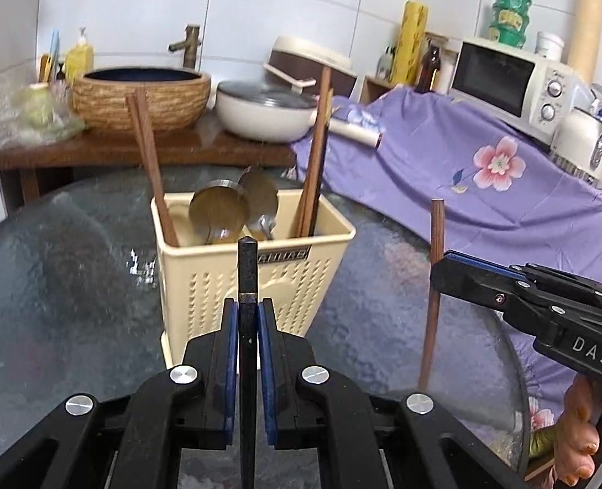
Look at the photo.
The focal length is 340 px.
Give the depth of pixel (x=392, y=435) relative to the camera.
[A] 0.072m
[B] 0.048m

A

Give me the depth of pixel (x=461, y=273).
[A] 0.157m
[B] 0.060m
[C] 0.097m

A

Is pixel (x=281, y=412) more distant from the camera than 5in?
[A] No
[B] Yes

A

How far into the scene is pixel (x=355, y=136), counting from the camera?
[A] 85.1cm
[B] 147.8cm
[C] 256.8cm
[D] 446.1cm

A

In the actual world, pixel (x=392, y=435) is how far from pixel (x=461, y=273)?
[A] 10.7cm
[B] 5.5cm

A

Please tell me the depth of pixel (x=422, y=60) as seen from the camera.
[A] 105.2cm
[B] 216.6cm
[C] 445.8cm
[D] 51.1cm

A

